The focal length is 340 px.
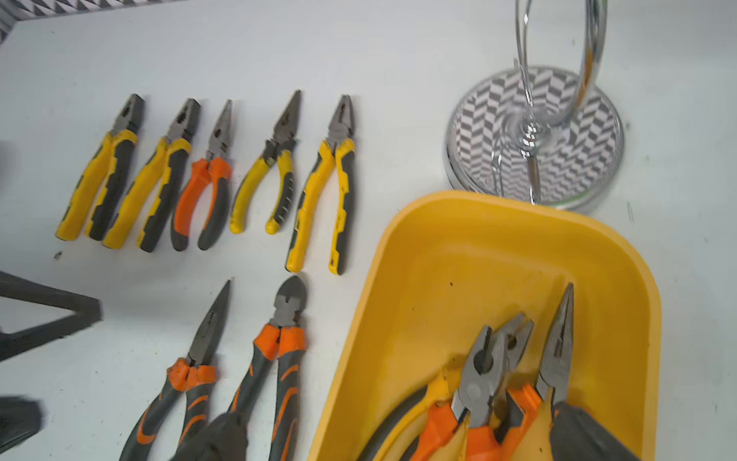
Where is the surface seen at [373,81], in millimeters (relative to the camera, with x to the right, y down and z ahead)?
(8, -152, 371)

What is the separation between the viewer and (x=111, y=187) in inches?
15.00

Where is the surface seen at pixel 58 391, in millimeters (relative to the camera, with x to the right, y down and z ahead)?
(-274, 132, 308)

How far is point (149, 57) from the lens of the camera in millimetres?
476

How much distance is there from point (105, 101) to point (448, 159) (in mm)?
464

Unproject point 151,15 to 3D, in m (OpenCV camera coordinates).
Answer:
(-0.324, -0.302, 0.515)

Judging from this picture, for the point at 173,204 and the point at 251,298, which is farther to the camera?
the point at 173,204

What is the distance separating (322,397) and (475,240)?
0.16 m

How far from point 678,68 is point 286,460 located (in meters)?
0.45

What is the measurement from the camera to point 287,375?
0.850 ft

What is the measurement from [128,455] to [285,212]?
0.687ft

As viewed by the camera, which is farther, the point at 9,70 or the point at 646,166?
the point at 9,70

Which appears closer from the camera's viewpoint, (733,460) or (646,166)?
(733,460)

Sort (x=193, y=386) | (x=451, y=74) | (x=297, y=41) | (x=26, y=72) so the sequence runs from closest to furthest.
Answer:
(x=193, y=386) → (x=451, y=74) → (x=297, y=41) → (x=26, y=72)

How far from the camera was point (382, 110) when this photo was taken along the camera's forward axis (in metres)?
0.35

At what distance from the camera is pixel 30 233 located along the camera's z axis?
391 mm

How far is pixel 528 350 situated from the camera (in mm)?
236

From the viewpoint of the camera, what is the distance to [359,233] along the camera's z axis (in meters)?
0.30

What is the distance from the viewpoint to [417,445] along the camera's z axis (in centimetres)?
22.0

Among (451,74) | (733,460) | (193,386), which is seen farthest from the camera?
(451,74)

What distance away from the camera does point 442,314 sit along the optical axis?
261 mm

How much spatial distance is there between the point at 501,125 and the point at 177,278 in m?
0.32
